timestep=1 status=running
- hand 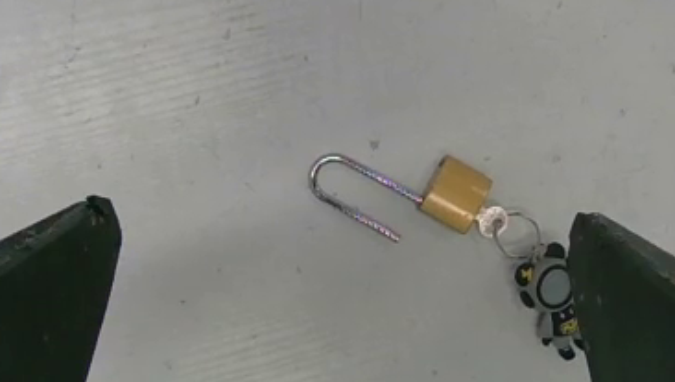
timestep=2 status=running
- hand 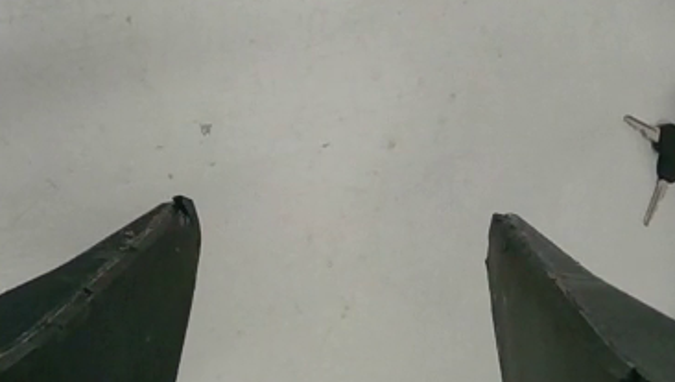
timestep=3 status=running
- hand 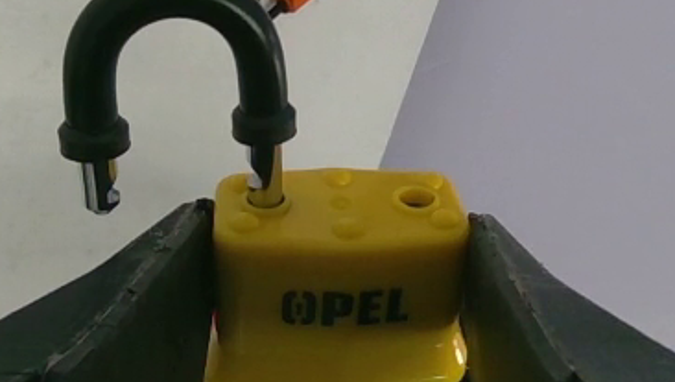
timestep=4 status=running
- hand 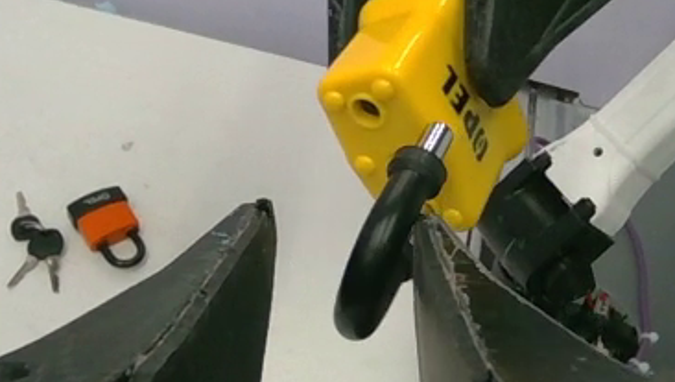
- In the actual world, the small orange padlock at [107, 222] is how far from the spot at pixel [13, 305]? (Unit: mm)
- 91mm
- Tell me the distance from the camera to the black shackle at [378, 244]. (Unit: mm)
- 135mm
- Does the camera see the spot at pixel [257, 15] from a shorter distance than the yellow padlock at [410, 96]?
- no
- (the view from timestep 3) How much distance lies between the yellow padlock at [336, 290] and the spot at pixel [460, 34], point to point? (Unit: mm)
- 709mm
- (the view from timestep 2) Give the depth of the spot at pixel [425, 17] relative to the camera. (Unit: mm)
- 373mm
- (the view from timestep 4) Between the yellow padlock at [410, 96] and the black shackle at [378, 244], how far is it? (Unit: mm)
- 35mm
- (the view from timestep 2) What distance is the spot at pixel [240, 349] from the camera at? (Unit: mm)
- 343mm
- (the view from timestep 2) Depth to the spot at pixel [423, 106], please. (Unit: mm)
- 381mm
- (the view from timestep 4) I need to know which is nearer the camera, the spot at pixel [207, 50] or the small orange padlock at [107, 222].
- the small orange padlock at [107, 222]
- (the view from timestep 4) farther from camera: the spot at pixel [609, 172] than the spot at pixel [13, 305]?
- no
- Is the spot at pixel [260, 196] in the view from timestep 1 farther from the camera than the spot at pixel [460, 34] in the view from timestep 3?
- no
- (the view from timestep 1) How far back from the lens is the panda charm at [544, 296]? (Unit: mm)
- 381mm
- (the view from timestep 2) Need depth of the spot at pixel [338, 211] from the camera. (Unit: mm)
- 362mm
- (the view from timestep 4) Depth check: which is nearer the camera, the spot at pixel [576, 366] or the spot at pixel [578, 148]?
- the spot at pixel [576, 366]
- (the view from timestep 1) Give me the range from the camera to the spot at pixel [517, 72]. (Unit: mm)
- 395mm
